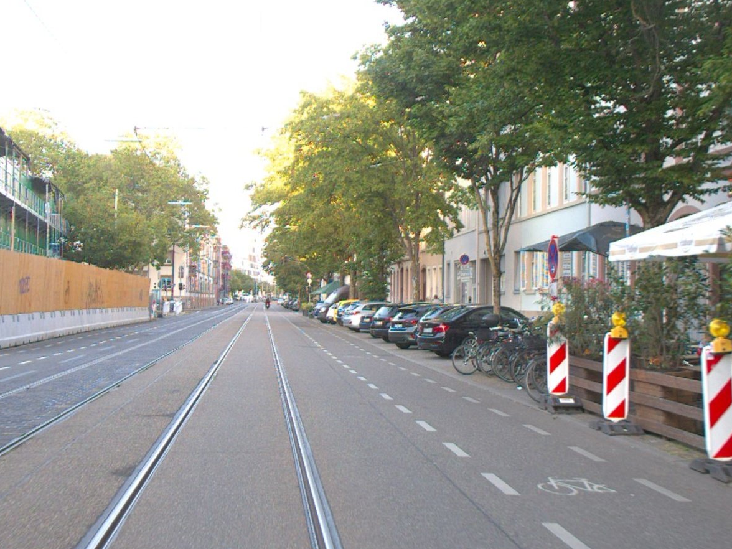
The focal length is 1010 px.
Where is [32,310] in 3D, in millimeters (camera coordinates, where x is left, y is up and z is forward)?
(11968, -1218, 35298)

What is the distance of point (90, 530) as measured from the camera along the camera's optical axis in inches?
255

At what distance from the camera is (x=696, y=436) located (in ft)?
39.0

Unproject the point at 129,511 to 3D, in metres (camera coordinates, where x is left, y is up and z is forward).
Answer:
(1.74, -1.67, 7.30)

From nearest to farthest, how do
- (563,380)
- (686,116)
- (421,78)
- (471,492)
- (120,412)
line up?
(471,492)
(120,412)
(563,380)
(686,116)
(421,78)

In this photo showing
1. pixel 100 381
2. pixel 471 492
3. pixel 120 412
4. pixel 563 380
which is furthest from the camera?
pixel 100 381

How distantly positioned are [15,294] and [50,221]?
101 feet

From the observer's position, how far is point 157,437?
36.1 feet

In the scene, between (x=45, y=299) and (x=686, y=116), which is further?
(x=45, y=299)

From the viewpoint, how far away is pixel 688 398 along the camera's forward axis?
39.6ft

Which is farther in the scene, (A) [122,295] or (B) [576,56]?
(A) [122,295]

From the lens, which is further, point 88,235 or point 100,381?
point 88,235

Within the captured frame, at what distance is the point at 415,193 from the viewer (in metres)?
42.5

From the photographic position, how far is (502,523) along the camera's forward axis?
23.9 feet

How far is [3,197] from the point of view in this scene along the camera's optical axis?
47085mm

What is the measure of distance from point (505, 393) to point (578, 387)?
2.76 meters

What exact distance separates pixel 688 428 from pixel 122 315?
5010 centimetres

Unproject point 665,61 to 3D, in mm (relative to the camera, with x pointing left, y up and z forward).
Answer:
(-5193, 3530, 18036)

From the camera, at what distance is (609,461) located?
405 inches

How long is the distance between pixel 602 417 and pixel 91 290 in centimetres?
3756

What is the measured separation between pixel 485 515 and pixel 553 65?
1116cm

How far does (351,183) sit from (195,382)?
2336cm

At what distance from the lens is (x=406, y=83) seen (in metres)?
27.0
